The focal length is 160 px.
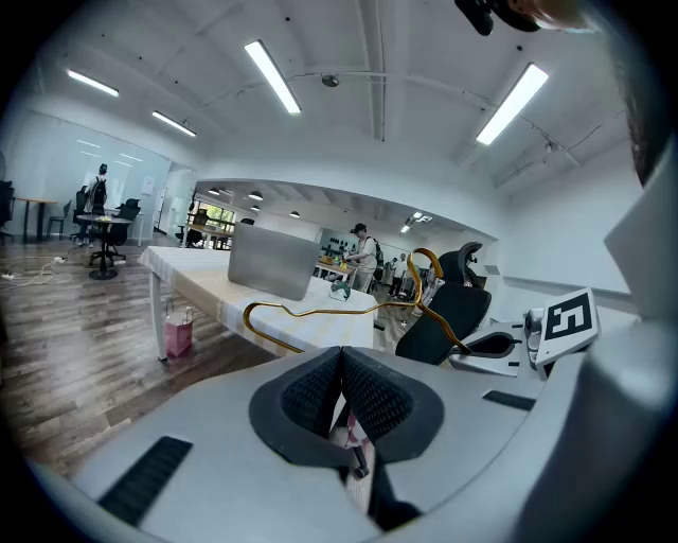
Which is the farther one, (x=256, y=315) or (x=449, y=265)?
(x=449, y=265)

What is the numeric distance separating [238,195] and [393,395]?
24.509 feet

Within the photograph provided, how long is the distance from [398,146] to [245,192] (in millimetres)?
5697

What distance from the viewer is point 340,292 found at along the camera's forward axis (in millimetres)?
865

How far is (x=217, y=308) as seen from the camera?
1.499ft

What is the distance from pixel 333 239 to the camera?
5918mm

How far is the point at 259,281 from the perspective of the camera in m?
0.638

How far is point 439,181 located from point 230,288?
3.916 m

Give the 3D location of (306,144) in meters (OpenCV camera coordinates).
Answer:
(-0.781, -2.985, 3.206)

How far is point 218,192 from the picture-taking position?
15.615 feet

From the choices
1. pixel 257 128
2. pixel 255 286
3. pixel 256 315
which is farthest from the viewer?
pixel 257 128

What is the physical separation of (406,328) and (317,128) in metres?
4.957

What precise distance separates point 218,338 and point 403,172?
408.7 centimetres

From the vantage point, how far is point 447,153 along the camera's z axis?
2.656 m

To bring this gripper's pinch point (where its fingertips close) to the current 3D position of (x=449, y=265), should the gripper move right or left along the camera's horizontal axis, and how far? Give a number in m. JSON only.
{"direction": "right", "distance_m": 0.509}

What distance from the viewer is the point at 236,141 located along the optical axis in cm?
350.0

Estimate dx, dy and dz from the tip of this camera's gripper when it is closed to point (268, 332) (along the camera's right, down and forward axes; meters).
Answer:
(-0.206, 0.120, 0.299)

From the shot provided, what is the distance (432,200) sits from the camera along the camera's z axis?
115.08 inches

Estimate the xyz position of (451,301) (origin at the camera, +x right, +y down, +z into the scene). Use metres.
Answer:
(0.548, 0.155, 0.684)

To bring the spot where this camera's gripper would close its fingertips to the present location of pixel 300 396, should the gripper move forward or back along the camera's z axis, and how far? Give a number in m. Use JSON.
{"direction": "back", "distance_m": 0.046}

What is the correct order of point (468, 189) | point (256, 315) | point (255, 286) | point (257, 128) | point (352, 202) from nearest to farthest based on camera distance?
point (256, 315)
point (255, 286)
point (468, 189)
point (257, 128)
point (352, 202)

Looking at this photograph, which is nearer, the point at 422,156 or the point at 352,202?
the point at 422,156

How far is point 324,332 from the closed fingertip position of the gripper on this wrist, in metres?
0.388

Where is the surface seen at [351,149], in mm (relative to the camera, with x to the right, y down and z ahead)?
(257, -2689, 3058)

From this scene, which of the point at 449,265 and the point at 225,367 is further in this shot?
the point at 225,367

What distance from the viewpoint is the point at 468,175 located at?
2.643m

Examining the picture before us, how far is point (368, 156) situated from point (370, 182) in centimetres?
62.5
